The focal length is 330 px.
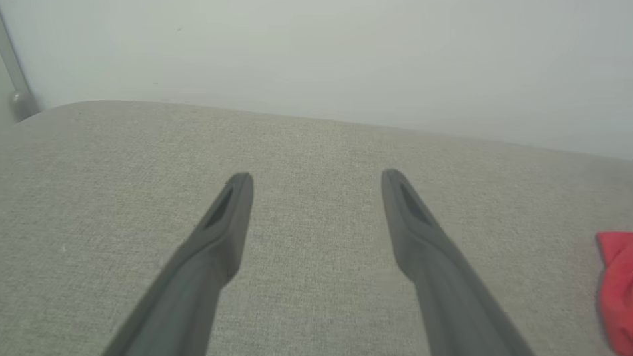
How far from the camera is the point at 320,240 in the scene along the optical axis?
0.25 meters

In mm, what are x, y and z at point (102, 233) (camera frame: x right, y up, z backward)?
(-156, -41, -245)

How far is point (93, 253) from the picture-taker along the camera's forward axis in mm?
232

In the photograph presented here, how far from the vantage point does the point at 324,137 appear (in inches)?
15.35

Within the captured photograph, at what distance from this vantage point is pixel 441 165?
13.93 inches

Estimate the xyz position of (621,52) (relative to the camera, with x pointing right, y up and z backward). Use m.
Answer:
(0.537, 0.220, -0.517)

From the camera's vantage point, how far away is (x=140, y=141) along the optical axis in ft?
1.15

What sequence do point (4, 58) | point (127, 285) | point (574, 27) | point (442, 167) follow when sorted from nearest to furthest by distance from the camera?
point (127, 285)
point (442, 167)
point (574, 27)
point (4, 58)

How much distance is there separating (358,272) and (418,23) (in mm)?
463

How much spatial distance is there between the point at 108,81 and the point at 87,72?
4.3 cm

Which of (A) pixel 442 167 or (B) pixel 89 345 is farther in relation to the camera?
(A) pixel 442 167

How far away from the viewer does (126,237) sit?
244mm

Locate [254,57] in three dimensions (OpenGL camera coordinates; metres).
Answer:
(-0.114, 0.222, -0.589)

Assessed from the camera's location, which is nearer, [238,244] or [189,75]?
[238,244]

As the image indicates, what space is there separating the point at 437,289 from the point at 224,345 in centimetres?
16.2

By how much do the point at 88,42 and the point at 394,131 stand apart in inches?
23.47

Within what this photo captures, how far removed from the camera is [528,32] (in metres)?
0.52

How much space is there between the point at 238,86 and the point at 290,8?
0.18m

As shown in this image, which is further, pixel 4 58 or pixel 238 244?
pixel 4 58

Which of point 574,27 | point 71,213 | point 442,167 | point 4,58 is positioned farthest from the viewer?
point 4,58

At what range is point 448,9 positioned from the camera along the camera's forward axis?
0.51 meters

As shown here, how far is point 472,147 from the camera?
40.6cm

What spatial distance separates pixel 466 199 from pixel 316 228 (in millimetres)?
151
